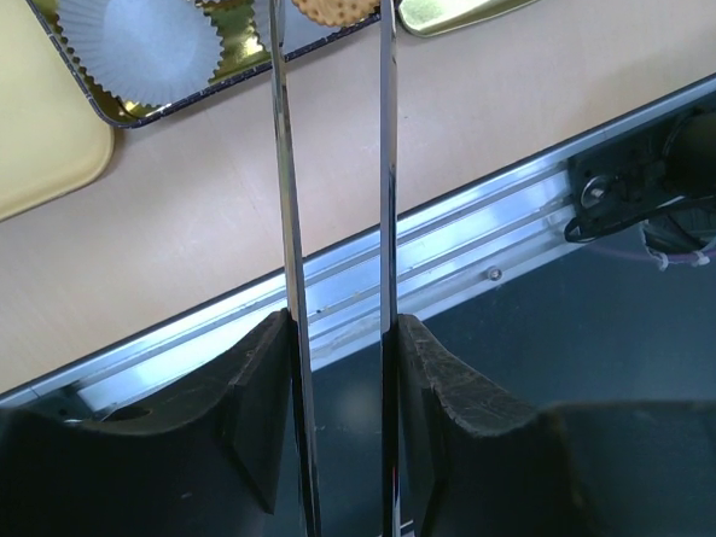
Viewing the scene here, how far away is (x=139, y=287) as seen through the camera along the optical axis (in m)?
0.327

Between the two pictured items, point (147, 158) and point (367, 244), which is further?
point (367, 244)

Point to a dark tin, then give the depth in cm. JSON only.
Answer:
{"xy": [156, 114], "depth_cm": 25.6}

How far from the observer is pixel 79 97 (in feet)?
0.898

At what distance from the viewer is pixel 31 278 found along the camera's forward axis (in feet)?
1.015

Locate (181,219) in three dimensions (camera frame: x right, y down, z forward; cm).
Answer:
(-11.8, -3.3, 31.6)

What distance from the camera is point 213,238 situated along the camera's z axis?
1.069ft

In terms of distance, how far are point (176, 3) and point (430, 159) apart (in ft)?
0.602

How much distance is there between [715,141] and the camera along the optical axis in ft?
1.048

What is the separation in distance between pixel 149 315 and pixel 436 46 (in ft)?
0.887

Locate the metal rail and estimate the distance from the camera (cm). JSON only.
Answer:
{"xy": [457, 234], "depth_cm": 36.6}

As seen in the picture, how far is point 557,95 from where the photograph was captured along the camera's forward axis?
0.341 m

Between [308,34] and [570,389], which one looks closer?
[308,34]

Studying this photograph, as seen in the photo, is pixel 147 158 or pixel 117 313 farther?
pixel 117 313

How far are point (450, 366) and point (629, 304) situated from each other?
40.8cm

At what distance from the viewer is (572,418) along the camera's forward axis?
0.109 feet

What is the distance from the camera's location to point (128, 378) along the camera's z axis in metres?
0.352

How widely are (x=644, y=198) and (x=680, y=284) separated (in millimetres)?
122

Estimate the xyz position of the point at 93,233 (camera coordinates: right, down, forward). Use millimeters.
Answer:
(-172, -23, 307)
